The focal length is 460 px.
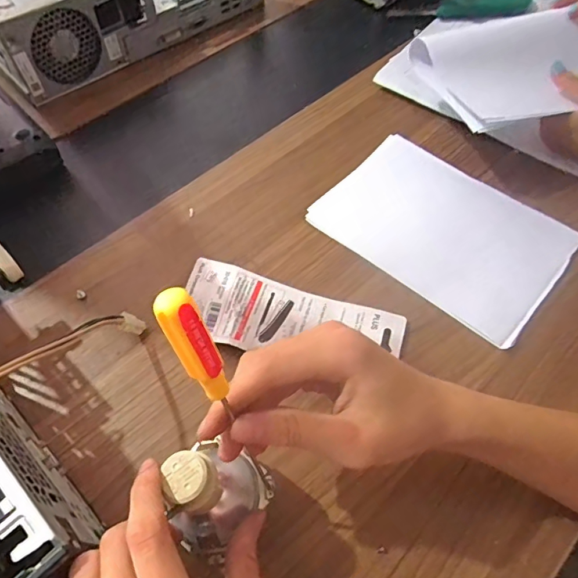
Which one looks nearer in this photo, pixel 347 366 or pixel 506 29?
pixel 347 366

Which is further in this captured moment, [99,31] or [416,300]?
[99,31]

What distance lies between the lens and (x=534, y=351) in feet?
1.232

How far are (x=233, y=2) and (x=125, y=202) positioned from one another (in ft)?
1.109

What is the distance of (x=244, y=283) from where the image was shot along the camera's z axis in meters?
0.389

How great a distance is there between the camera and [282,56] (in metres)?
0.638

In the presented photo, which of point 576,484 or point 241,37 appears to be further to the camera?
point 241,37

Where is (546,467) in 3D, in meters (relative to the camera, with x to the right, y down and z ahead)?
(0.151, 0.105, 0.264)

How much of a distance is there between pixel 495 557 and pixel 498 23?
0.597 m

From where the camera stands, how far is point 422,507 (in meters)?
0.301

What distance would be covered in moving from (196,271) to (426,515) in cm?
25.6

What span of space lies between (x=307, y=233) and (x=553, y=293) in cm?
22.0

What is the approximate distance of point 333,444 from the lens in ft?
0.723

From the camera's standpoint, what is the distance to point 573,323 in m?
0.389

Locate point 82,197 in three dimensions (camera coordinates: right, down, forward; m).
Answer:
(-0.203, -0.089, 0.462)

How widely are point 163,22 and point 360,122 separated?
270 mm

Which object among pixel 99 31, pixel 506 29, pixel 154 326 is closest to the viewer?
pixel 154 326

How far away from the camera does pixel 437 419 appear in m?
0.236

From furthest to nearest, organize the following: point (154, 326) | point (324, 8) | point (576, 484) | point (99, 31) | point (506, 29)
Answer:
point (324, 8) → point (506, 29) → point (99, 31) → point (154, 326) → point (576, 484)

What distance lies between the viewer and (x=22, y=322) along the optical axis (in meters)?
0.377

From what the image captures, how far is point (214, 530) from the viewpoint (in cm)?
25.2

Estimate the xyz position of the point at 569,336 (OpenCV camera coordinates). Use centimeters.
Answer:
(23.5, 4.0, 38.3)

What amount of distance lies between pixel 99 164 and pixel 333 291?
0.921 feet
